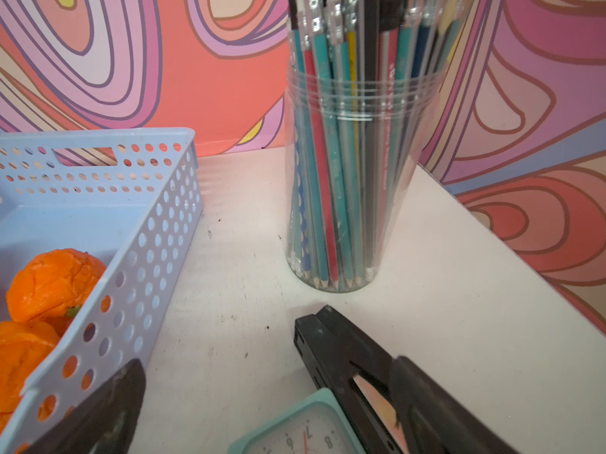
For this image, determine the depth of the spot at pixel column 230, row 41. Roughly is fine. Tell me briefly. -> It's 33 centimetres away.
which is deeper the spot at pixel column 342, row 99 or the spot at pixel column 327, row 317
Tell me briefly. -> The spot at pixel column 327, row 317 lies farther out.
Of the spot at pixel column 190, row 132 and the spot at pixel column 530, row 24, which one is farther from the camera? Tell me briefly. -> I'd go with the spot at pixel column 530, row 24.
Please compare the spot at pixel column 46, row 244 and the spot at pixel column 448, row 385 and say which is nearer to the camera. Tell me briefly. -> It's the spot at pixel column 448, row 385.
